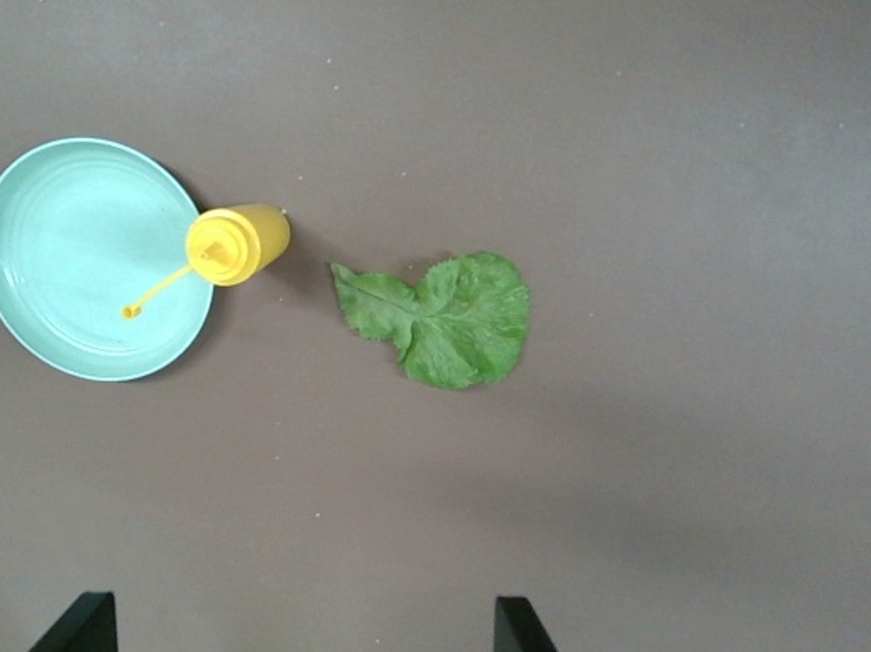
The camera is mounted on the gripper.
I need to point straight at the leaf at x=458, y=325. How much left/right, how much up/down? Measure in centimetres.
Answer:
10.1 cm right / 5.9 cm up
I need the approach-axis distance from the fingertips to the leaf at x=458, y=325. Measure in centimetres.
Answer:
38.0 cm
